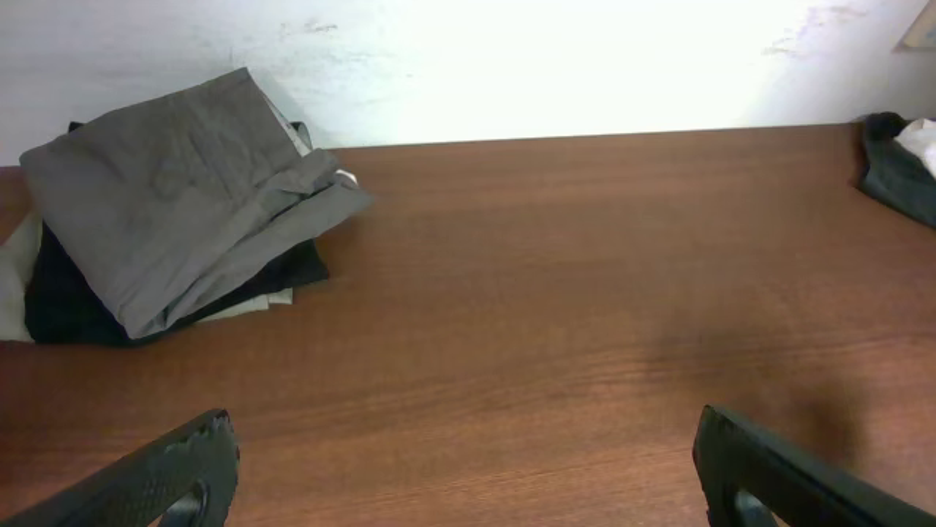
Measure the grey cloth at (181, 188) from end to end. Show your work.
Physical span ≈ 25.0 cm
Edges: (71, 257), (281, 126)
Span in the image = √((281 − 71)² + (257 − 126)²) = 248 px
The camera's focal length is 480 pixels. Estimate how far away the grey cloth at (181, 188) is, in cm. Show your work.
Distance = focal length × physical span / span in the image = 480 × 25.0 / 248 = 48.4 cm
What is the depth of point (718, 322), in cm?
53.0
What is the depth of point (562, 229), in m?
0.607
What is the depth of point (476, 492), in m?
0.393
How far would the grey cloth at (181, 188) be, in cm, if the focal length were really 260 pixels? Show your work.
Distance = focal length × physical span / span in the image = 260 × 25.0 / 248 = 26.2 cm
